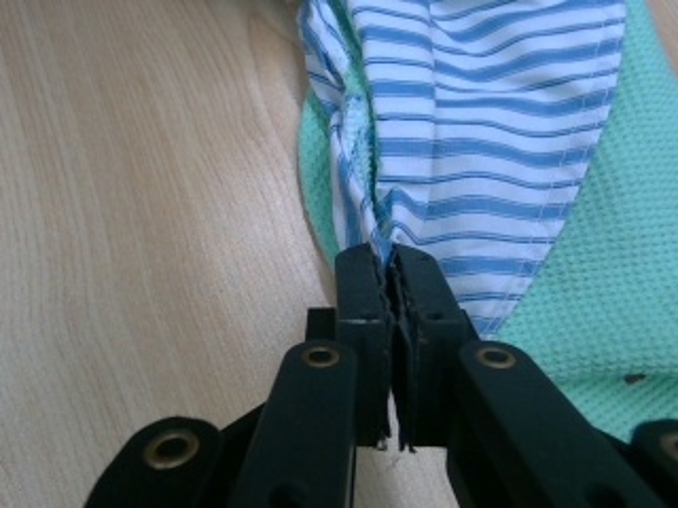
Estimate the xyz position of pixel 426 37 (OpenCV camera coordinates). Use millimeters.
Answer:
(24, -59, 124)

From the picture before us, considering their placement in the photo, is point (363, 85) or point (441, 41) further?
point (441, 41)

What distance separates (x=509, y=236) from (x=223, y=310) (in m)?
0.077

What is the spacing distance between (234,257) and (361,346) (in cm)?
6.3

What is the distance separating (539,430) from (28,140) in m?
0.147

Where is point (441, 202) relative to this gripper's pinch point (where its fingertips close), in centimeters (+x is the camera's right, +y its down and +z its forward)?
(1.6, -1.9, 0.3)

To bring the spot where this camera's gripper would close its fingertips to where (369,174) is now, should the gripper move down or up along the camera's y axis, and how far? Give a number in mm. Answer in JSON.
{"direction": "up", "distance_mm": 25}

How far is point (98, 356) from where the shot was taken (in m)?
0.116

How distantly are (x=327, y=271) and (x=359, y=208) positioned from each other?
0.128 feet

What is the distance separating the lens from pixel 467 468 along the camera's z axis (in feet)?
0.229

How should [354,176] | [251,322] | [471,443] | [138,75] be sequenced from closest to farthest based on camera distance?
[471,443]
[354,176]
[251,322]
[138,75]

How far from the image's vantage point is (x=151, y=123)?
5.45 inches

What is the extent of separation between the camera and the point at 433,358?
0.244 feet

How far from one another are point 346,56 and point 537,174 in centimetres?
6.1

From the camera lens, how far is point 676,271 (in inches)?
5.23

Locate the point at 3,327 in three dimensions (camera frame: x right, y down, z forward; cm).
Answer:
(-8.4, 1.8, 11.6)

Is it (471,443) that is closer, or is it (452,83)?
(471,443)

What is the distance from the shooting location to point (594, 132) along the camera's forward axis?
129mm

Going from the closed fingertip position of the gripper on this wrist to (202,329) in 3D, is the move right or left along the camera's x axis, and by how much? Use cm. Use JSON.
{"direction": "left", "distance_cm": 4.6}

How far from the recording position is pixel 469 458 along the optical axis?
69mm

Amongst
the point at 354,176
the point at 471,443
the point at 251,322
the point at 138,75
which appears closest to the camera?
the point at 471,443

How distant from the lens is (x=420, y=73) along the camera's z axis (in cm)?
11.8

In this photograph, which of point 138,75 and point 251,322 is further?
point 138,75

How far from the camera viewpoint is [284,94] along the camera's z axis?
14.7 centimetres

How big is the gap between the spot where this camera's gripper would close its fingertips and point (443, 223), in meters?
0.021

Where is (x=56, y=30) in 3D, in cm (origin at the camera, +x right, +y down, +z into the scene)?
(-8.9, -7.1, 14.5)
